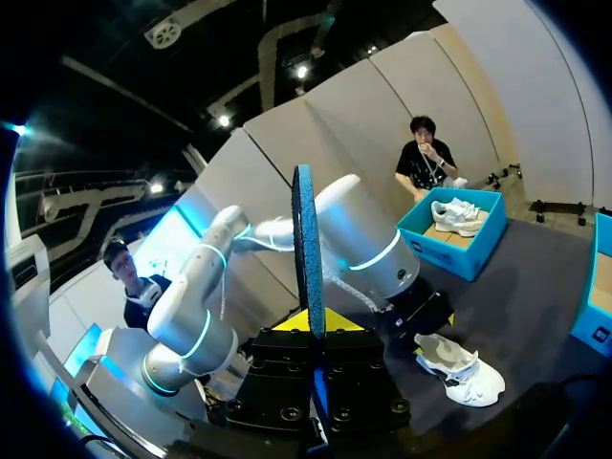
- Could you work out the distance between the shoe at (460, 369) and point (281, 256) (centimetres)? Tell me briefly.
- The actual distance between the shoe at (460, 369) and point (281, 256) is close to 184.1 centimetres.
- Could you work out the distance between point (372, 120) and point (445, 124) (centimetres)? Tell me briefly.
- The actual distance between point (372, 120) and point (445, 124) is close to 80.3 centimetres.
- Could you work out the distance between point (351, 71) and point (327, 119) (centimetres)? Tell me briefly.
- The actual distance between point (351, 71) and point (327, 119) is close to 59.3 centimetres.
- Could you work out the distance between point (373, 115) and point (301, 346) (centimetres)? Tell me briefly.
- The actual distance between point (373, 115) and point (301, 346) is close to 208.6 centimetres.
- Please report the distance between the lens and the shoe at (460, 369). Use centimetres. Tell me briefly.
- The distance from the camera to the shoe at (460, 369) is 27.8 centimetres.
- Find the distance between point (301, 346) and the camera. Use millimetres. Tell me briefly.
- The distance from the camera to point (301, 346) is 79 millimetres.
